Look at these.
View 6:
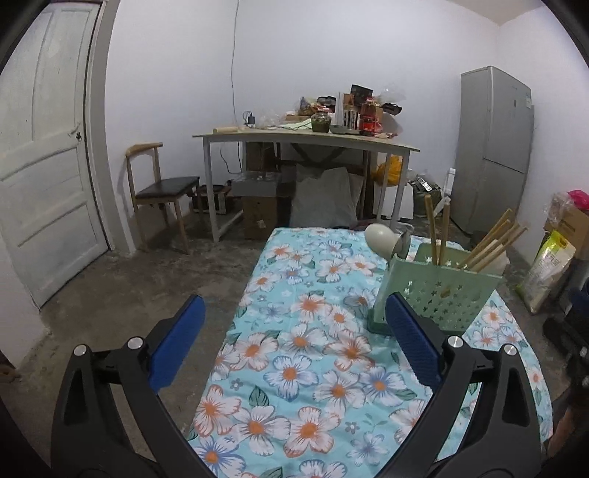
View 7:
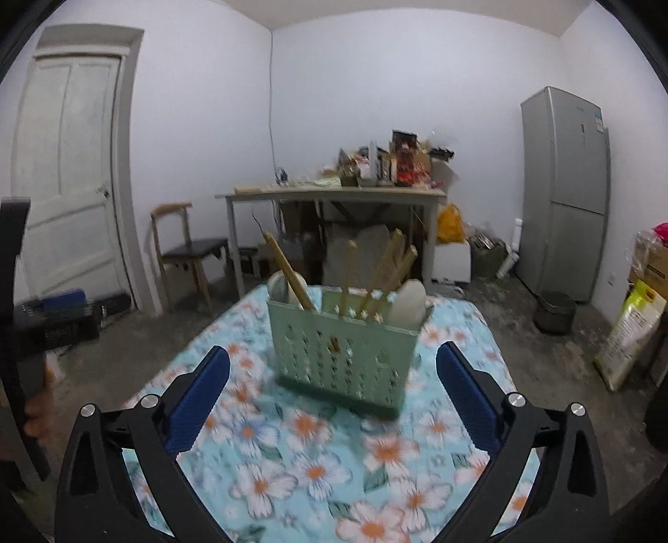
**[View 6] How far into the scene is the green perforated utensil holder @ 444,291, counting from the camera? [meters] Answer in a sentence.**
The green perforated utensil holder @ 444,291 sits 0.257 metres from the camera.

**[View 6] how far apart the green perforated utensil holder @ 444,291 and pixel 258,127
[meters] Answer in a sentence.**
The Euclidean distance from the green perforated utensil holder @ 444,291 to pixel 258,127 measures 1.623 metres.

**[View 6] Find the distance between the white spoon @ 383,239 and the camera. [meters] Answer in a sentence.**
Judging by eye, the white spoon @ 383,239 is 0.311 metres from the camera.

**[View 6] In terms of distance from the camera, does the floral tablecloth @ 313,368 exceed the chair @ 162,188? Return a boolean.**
false

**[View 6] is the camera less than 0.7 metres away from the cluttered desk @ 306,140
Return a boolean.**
false

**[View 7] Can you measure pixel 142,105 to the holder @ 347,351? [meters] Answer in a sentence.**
The distance separating pixel 142,105 and the holder @ 347,351 is roughly 1.862 metres.

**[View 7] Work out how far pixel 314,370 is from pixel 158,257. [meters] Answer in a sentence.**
The actual distance between pixel 314,370 and pixel 158,257 is close to 1.480 metres.

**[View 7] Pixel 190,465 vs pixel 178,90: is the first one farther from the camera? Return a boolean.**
false

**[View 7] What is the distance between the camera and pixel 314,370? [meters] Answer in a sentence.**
Relative to the camera, pixel 314,370 sits at a depth of 0.316 metres.

